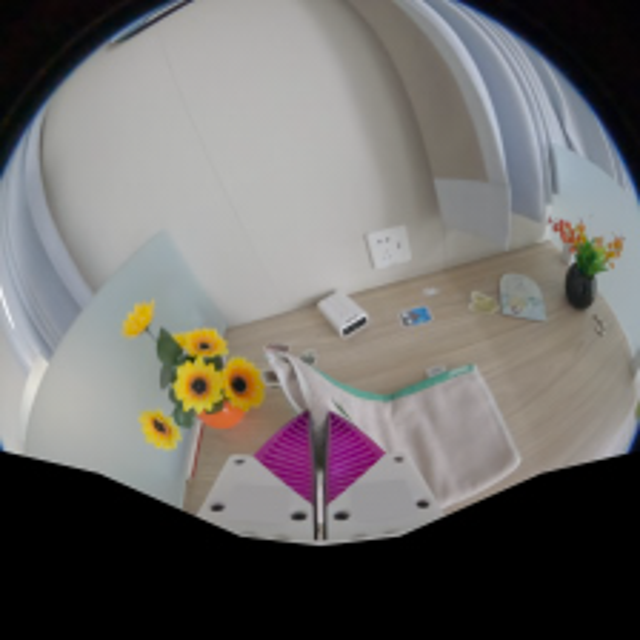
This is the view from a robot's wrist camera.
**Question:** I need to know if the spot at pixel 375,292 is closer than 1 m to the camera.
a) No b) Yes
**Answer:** b)

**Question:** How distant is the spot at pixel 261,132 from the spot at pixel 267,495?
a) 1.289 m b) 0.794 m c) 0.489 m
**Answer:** c)

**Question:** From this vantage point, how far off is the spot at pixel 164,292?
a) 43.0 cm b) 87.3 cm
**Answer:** a)

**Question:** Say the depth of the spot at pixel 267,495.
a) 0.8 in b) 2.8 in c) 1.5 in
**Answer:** b)

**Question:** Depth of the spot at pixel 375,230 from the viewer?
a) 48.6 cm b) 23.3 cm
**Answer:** a)

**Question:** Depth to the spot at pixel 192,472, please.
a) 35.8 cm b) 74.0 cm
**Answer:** a)

